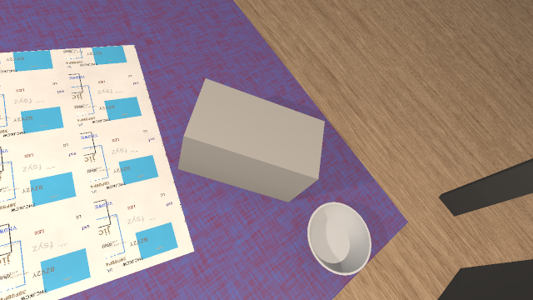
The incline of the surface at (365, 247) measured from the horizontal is 64°.
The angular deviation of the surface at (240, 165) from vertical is 0°.
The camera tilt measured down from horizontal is 58°.
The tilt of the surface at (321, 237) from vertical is 90°.
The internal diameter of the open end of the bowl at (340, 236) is 3 inches.
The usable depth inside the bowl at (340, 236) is 1 inch.
